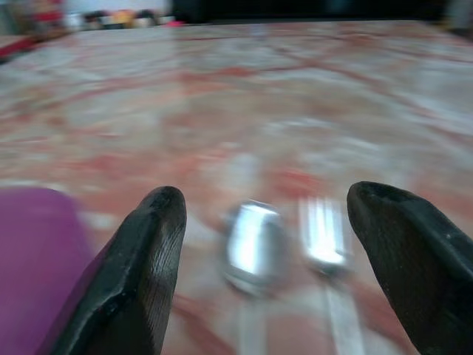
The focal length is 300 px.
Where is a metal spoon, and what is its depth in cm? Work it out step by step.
Position in the image: (255, 240)
Edges: (225, 276), (278, 280)
Span in pixels = √((278 − 225)² + (280 − 276)²) = 53 px
Physical span ≈ 3.0 cm
Distance from the camera = focal length × physical span / span in pixels = 300 × 3.0 / 53 = 17.0 cm
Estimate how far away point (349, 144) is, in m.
0.271
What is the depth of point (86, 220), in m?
0.210
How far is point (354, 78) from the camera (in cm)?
40.4
